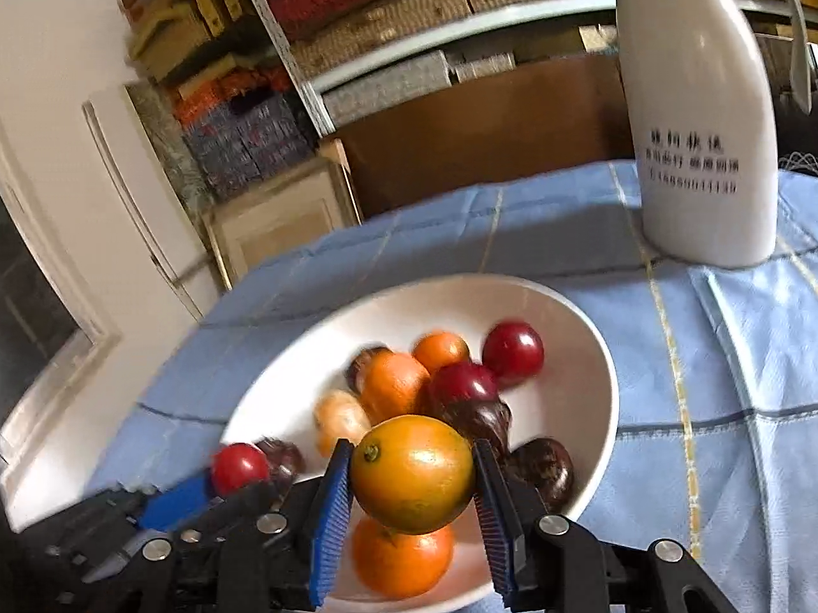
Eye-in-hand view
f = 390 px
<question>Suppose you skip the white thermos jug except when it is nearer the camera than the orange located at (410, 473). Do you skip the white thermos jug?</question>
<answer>yes</answer>
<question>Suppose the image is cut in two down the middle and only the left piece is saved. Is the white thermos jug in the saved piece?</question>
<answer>no</answer>
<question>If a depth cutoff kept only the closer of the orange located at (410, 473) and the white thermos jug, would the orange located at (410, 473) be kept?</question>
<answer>yes</answer>
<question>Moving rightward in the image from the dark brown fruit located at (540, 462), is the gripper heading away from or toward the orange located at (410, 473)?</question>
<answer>away from</answer>
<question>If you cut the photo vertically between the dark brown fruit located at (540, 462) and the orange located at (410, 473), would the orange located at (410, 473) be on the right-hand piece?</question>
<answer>no</answer>
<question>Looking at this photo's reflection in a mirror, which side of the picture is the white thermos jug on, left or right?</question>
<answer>left</answer>
